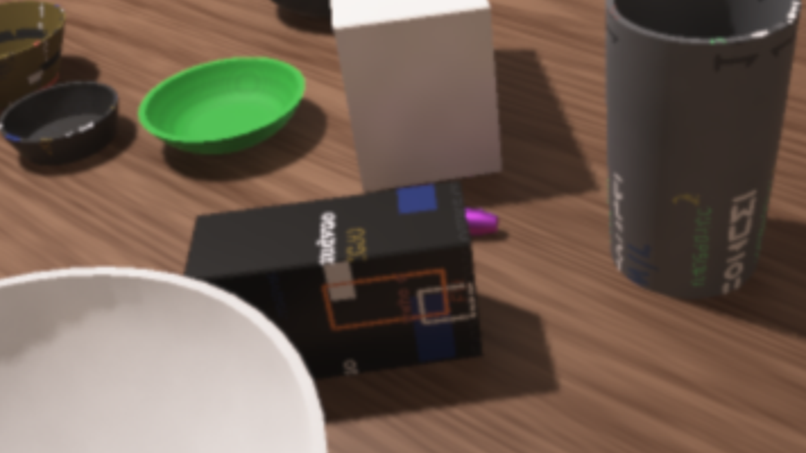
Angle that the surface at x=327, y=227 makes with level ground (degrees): 0
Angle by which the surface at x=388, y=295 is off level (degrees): 90
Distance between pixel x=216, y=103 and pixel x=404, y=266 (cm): 21.5
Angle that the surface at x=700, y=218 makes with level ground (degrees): 88
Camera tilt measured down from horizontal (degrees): 38
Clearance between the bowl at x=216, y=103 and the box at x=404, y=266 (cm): 9.8
